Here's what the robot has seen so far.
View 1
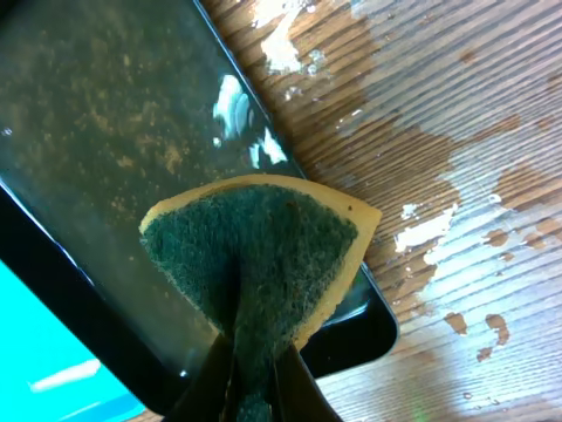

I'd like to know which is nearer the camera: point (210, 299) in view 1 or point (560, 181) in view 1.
point (210, 299) in view 1

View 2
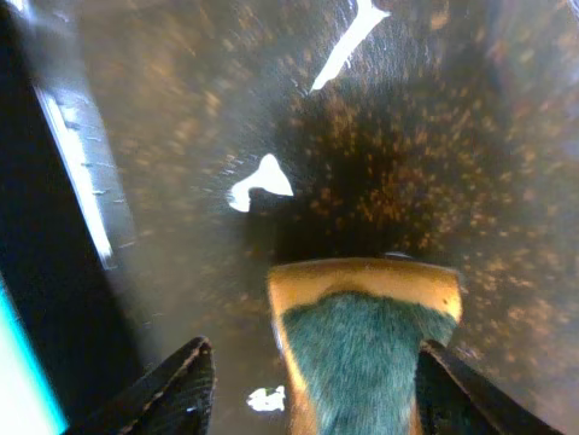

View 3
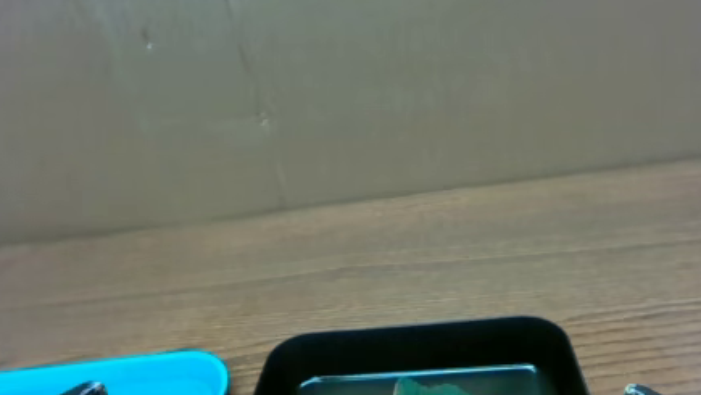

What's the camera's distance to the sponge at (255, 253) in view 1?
8.4 cm

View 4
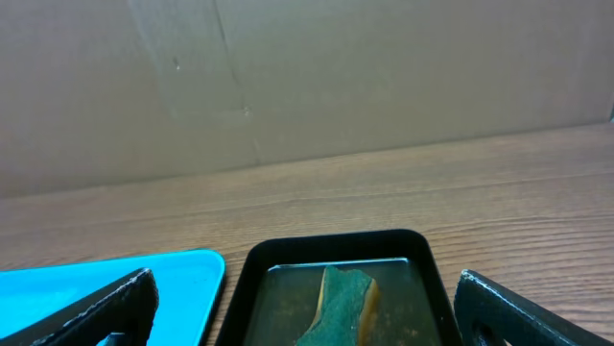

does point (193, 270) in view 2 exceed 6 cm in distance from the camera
yes

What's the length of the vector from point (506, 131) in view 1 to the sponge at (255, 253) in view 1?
17.2 cm

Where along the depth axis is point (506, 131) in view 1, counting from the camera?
19.9 cm

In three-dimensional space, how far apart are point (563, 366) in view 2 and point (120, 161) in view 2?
16.2 cm

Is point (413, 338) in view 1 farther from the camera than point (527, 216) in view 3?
no

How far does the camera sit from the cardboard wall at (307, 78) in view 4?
56.7 cm

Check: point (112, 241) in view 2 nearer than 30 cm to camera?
yes

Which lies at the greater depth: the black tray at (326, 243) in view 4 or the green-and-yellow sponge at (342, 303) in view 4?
the black tray

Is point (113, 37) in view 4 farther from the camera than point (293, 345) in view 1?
yes

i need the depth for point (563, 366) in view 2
12.6 cm

